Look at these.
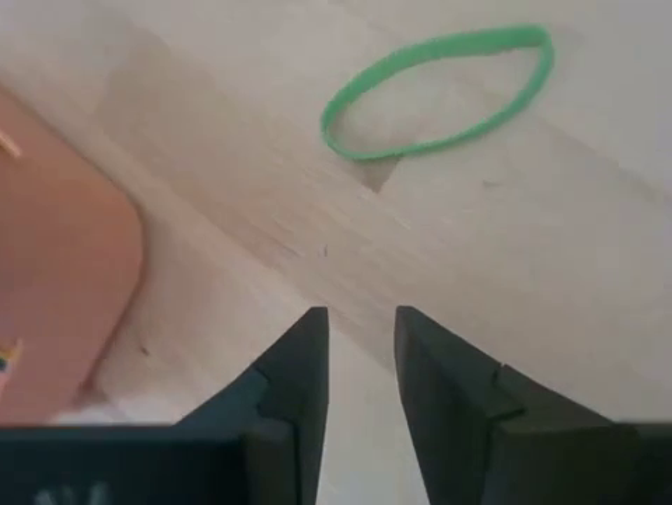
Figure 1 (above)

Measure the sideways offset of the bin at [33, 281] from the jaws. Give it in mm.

left 96

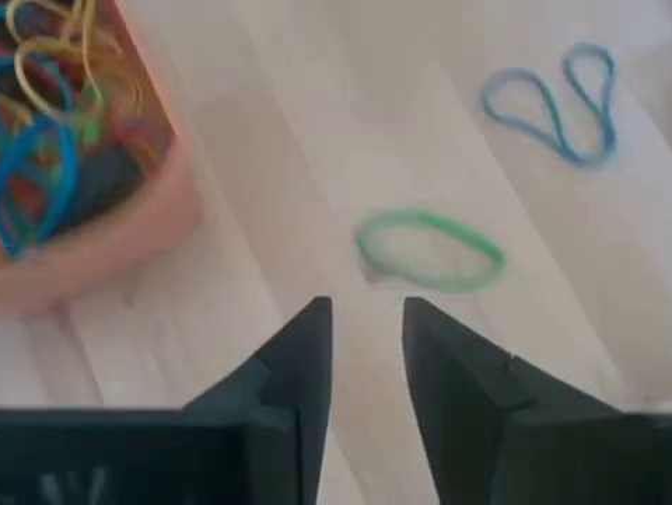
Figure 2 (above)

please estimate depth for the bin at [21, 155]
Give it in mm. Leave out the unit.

207

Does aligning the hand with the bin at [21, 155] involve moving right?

nope

